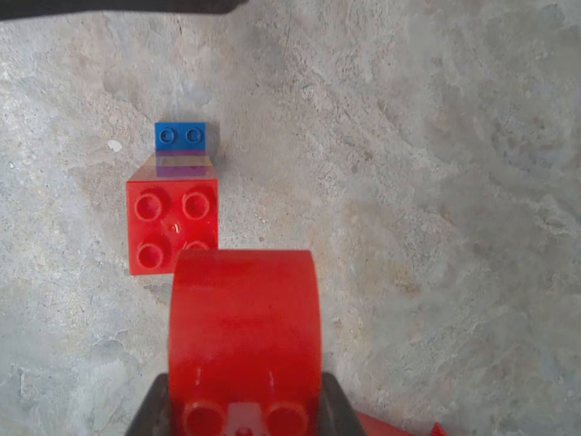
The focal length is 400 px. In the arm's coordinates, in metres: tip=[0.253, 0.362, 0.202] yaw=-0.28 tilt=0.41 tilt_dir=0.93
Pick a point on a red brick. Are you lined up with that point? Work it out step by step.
Red brick: at (244, 324)
Going straight down, the gripper lands at: (245, 391)
Gap right in the image ~ -0.001 m
Gap up in the image ~ 0.019 m
Image right, in the arm's axes = (cos(yaw), sin(yaw)) = (cos(-0.28), sin(-0.28)) = (0.961, -0.276)
Image up, in the arm's axes = (-sin(yaw), cos(yaw)) = (0.276, 0.961)
Move = gap right * image right + gap up * image up = -0.001 * (0.961, -0.276) + 0.019 * (0.276, 0.961) = (0.004, 0.019) m
Goal = tip + move = (0.253, 0.362) + (0.004, 0.019) = (0.257, 0.381) m
Length of the move = sqrt(0.004**2 + 0.019**2) = 0.019 m
Lined up (within 0.02 m)? 0.019 < 0.02, so yes
